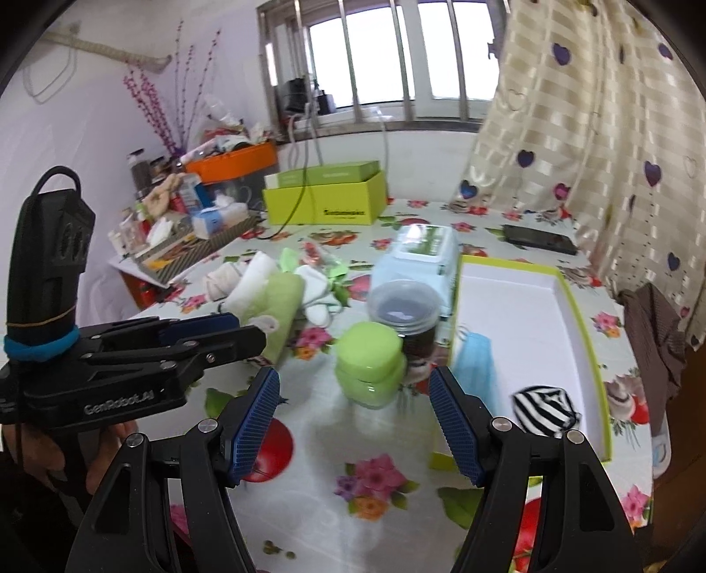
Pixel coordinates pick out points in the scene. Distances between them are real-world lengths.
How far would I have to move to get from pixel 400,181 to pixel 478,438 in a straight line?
Roughly 70.2 centimetres
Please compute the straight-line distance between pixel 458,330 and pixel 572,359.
Roughly 14.3 centimetres
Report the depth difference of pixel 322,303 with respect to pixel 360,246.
Roughly -17.2 centimetres
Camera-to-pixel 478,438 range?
Roughly 6.9 centimetres
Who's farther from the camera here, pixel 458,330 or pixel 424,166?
Pixel 424,166
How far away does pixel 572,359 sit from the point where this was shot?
Roughly 22.0 centimetres
